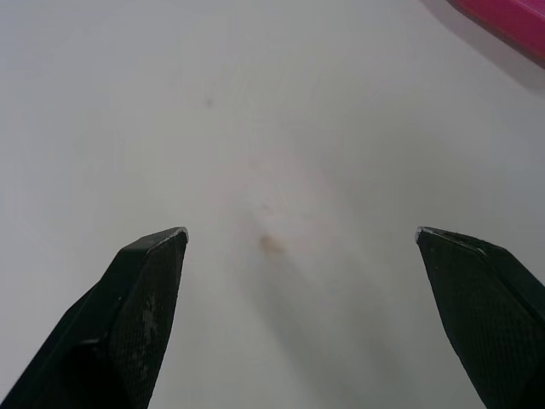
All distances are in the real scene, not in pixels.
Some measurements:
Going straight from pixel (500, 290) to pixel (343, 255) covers 3.3 inches.
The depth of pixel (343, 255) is 5.8 inches.
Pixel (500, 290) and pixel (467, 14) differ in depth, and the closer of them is pixel (500, 290).
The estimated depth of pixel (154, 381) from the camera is 2.9 inches.
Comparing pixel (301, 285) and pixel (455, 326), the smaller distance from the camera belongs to pixel (455, 326).
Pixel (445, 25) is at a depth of 5.9 inches.
